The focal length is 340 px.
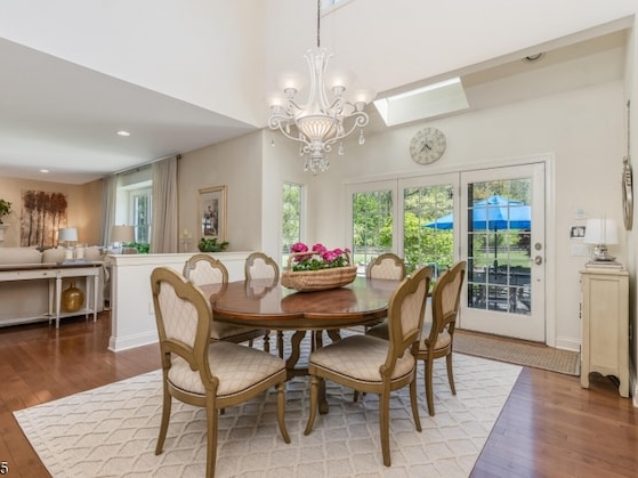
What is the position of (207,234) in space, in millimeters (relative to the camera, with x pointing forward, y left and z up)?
(5273, 1759, 72)

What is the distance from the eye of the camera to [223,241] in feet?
16.4

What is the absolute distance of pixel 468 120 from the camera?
419 centimetres

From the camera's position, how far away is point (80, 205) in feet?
28.2

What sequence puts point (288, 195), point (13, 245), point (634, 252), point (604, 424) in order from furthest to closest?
point (13, 245)
point (288, 195)
point (634, 252)
point (604, 424)

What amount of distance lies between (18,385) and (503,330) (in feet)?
15.3

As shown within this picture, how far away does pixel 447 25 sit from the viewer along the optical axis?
303 cm

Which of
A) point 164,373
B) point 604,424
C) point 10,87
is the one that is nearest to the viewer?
point 164,373

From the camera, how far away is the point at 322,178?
17.9 feet

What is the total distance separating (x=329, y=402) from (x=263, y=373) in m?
0.86

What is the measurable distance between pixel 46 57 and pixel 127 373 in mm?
2700

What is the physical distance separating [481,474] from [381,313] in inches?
35.0

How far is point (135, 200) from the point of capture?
7461 mm

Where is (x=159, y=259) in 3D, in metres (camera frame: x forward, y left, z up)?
(3.79, 1.81, -0.23)

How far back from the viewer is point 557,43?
2637mm

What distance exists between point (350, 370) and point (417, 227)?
3.16m

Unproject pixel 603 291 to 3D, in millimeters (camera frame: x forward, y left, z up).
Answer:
(2595, -2129, -394)

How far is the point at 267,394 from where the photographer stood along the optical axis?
97.7 inches

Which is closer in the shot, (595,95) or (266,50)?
(595,95)

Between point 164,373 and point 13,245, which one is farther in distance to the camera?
point 13,245

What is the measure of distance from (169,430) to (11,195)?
8.64 m

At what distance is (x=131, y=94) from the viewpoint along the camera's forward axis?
3.42 meters
